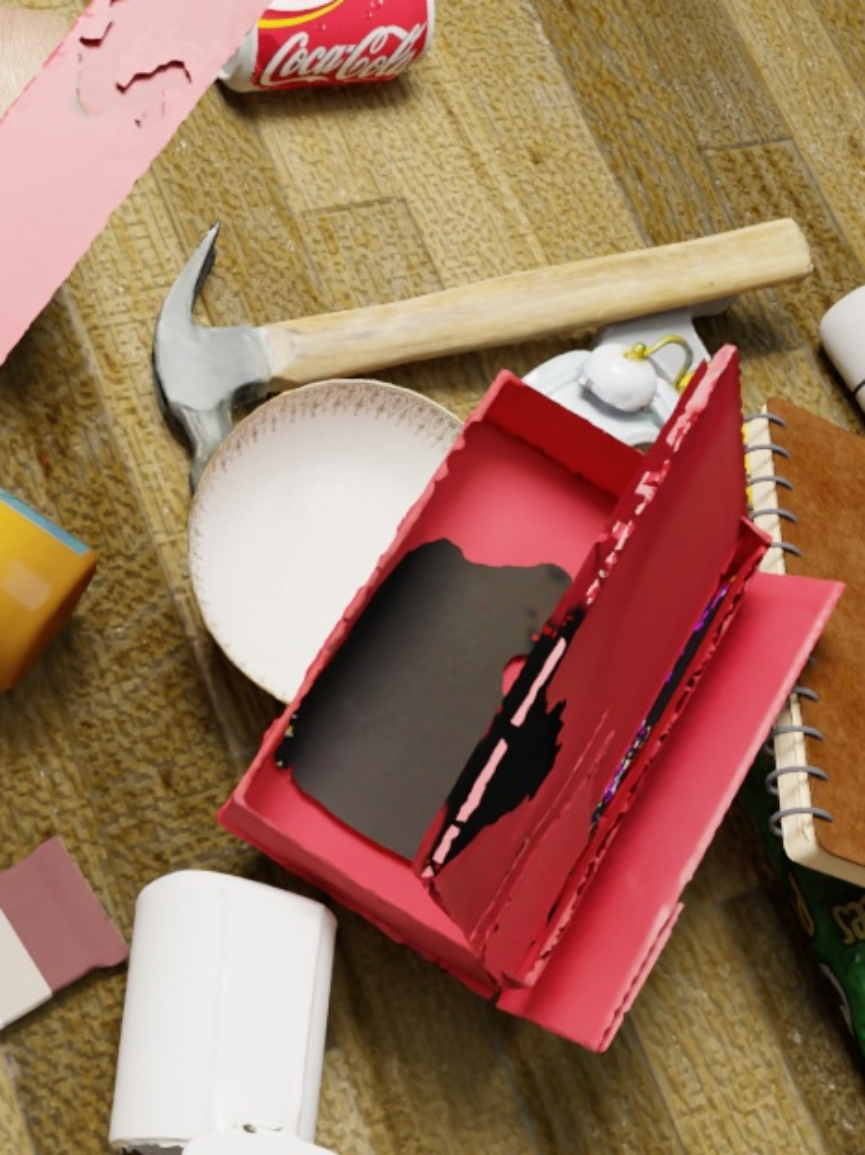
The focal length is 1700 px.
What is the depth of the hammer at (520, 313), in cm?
80.3
